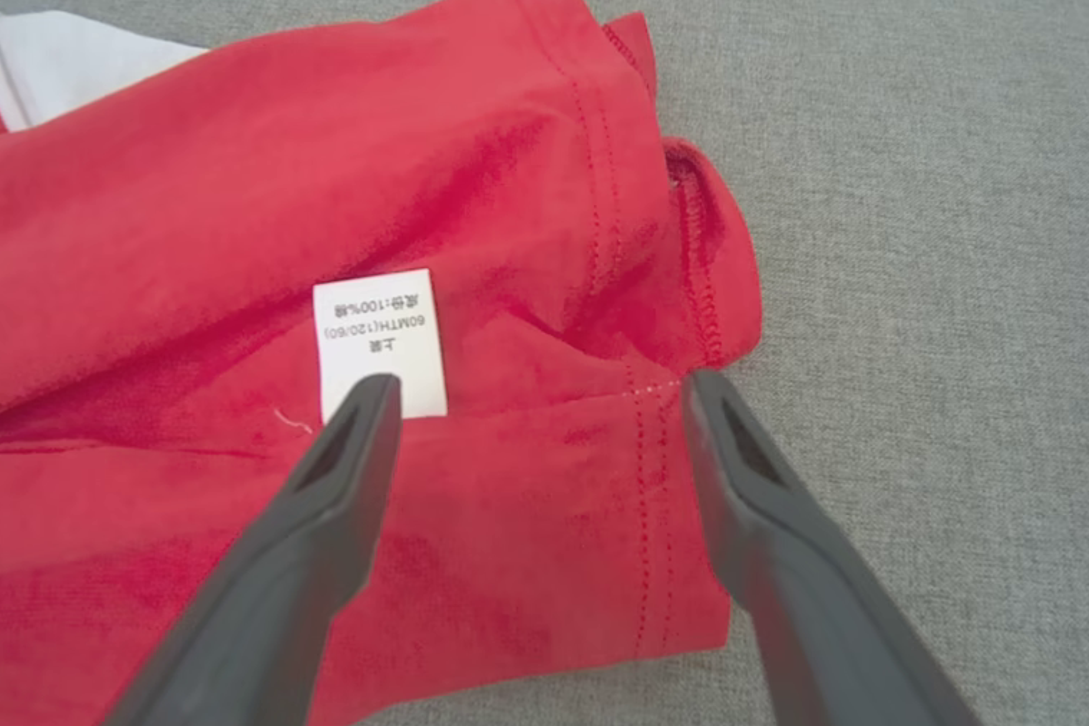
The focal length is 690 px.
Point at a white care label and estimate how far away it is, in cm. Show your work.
Pixel: (379, 343)
Opposite edges: (319, 351), (439, 341)
Apparent size = √((439 - 319)² + (351 - 341)²) = 120 px
Actual size ≈ 2.6 cm
Depth = focal length · actual size / apparent size = 690 · 2.6 / 120 = 14.9 cm
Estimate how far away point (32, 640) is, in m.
0.143
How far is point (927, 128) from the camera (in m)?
0.212
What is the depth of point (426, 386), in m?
0.148
